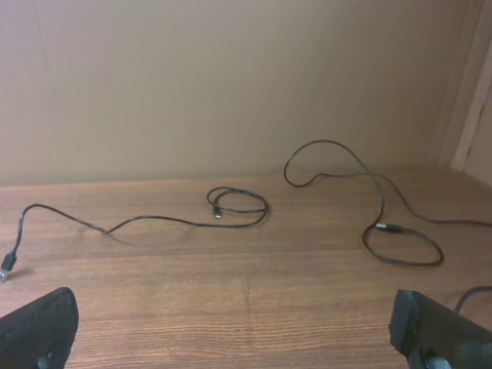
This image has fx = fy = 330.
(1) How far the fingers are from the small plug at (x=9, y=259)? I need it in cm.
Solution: Approximately 39.5 cm.
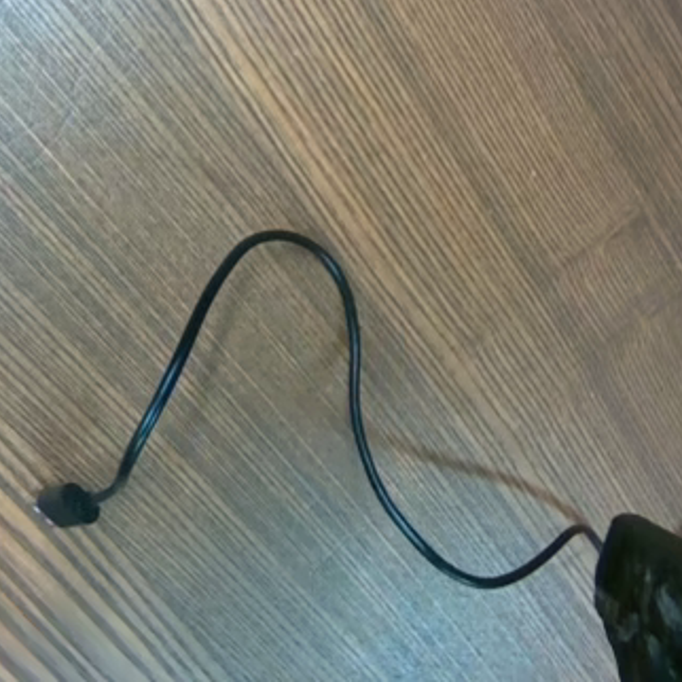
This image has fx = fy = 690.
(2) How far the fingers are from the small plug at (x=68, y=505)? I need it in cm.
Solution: Approximately 14.9 cm.
